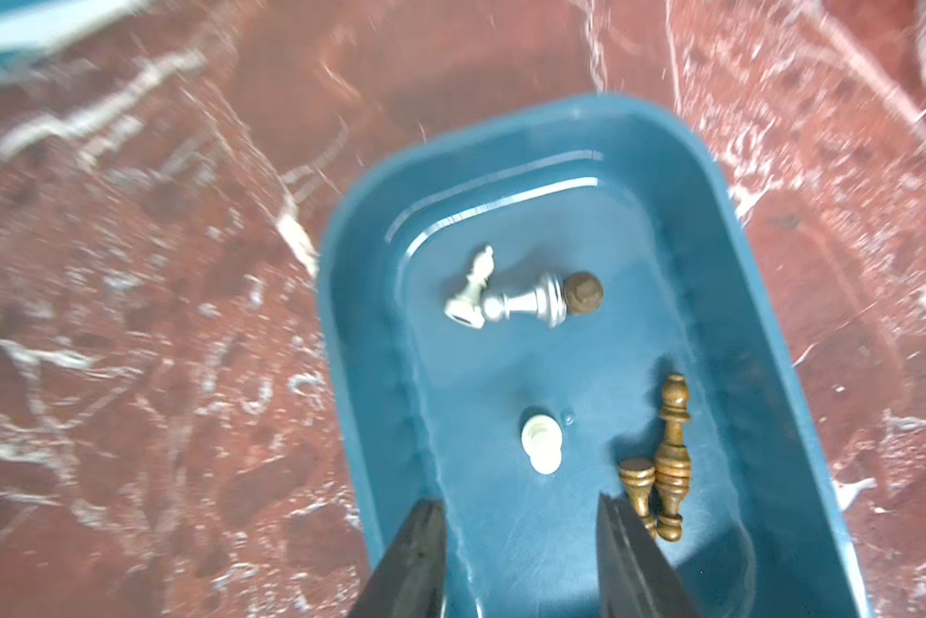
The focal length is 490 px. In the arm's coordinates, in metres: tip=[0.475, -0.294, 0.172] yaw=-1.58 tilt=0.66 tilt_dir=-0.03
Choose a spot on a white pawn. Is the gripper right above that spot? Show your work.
White pawn: at (539, 440)
Spot straight below the gripper: (515, 413)
Offset right in the image ≈ 0.011 m
Offset up in the image ≈ -0.010 m
Image right, in the arm's axes = (cos(yaw), sin(yaw)) = (cos(-1.58), sin(-1.58)) = (-0.009, -1.000)
Image up, in the arm's axes = (-sin(yaw), cos(yaw)) = (1.000, -0.009)
Move = offset right × image right + offset up × image up = 0.011 × (-0.009, -1.000) + (-0.010) × (1.000, -0.009) = (-0.010, -0.011) m
Goal = tip + move = (0.475, -0.294) + (-0.010, -0.011) = (0.465, -0.305) m
Distance to move = √((-0.010)² + (-0.011)²) = 0.015 m
Lined up (within 0.02 m)? 0.015 < 0.02, so yes
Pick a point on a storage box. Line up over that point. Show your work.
Storage box: at (368, 338)
Spot straight below the gripper: (515, 413)
Offset right in the image ≈ -0.063 m
Offset up in the image ≈ 0.034 m
Image right, in the arm's axes = (cos(yaw), sin(yaw)) = (cos(-1.58), sin(-1.58)) = (-0.009, -1.000)
Image up, in the arm's axes = (-sin(yaw), cos(yaw)) = (1.000, -0.009)
Move = offset right × image right + offset up × image up = -0.063 × (-0.009, -1.000) + 0.034 × (1.000, -0.009) = (0.035, 0.063) m
Goal = tip + move = (0.475, -0.294) + (0.035, 0.063) = (0.510, -0.231) m
Distance to move = √(0.035² + 0.063²) = 0.072 m
Lined up already (within 0.02 m)? 0.072 ≥ 0.02, so no
